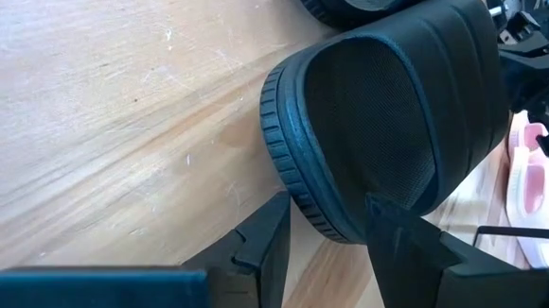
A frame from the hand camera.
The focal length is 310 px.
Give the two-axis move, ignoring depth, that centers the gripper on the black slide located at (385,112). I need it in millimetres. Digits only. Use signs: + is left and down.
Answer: (-27, -25)
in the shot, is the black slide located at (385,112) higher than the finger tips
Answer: yes
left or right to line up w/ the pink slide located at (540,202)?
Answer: right
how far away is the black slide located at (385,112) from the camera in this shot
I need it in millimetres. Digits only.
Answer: 141
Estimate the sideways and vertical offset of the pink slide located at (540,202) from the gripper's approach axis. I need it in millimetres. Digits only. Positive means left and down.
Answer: (-313, 151)
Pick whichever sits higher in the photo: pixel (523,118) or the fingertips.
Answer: pixel (523,118)
